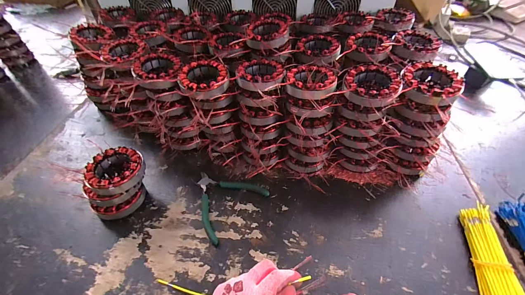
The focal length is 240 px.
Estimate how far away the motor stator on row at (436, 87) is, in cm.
38.6
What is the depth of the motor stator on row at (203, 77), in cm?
43.1
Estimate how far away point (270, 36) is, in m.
0.472
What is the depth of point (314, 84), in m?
0.402
